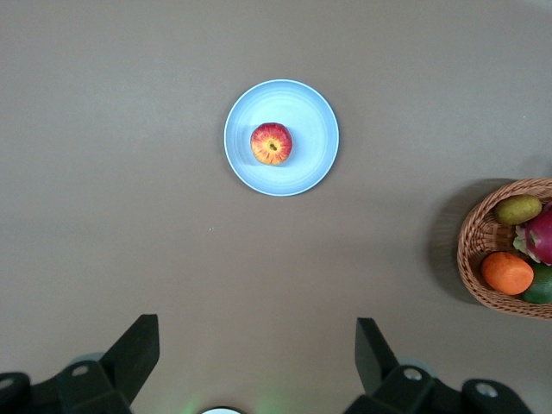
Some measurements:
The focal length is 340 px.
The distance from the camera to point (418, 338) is 67 centimeters.
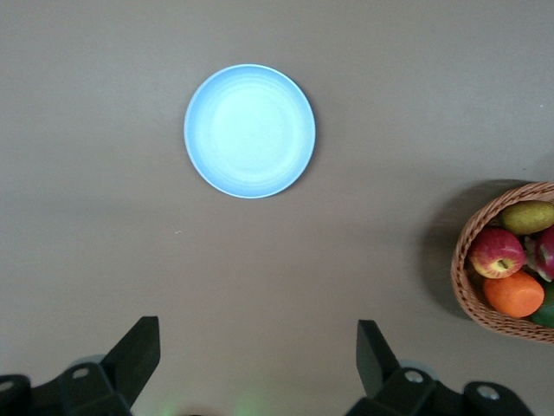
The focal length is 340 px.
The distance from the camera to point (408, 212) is 54 centimeters.
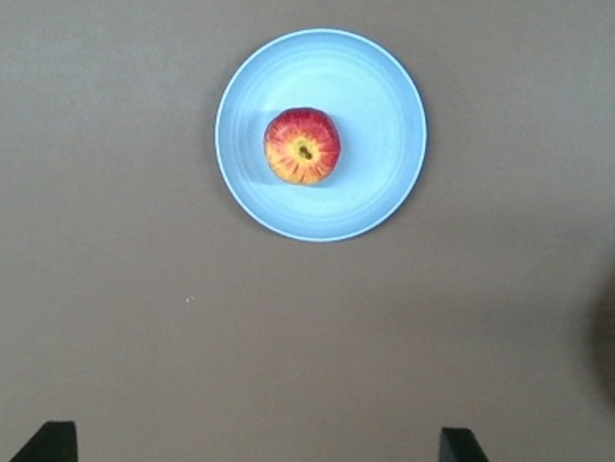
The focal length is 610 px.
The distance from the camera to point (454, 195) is 61 centimeters.
